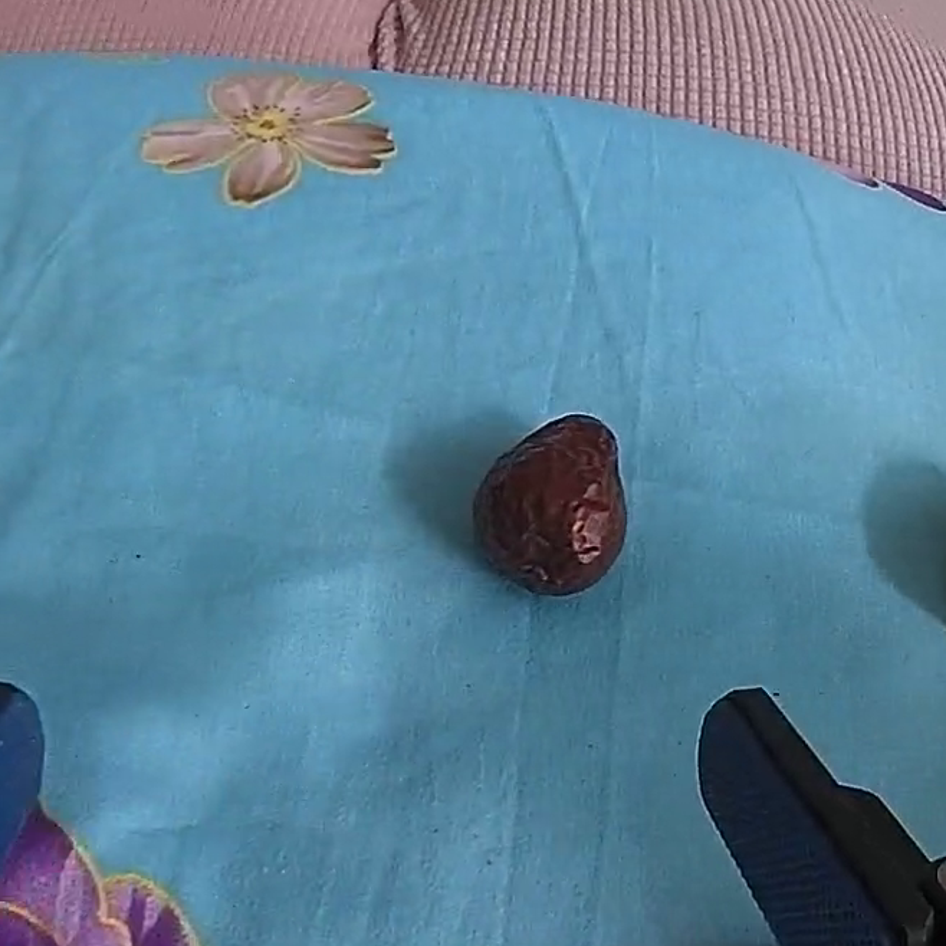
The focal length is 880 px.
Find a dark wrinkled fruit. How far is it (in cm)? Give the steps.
Location: (551, 503)
Endpoints: (537, 430), (562, 595)
Size in the image = √((562 − 537)² + (595 − 430)²) = 167 px
Real size ≈ 3.7 cm
Depth = focal length × real size ÷ size in the image = 880 × 3.7 ÷ 167 = 19.5 cm
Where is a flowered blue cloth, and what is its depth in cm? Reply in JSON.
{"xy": [120, 386], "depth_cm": 22.9}
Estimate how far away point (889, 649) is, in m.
0.186
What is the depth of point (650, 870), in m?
0.157
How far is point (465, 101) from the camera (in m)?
0.314
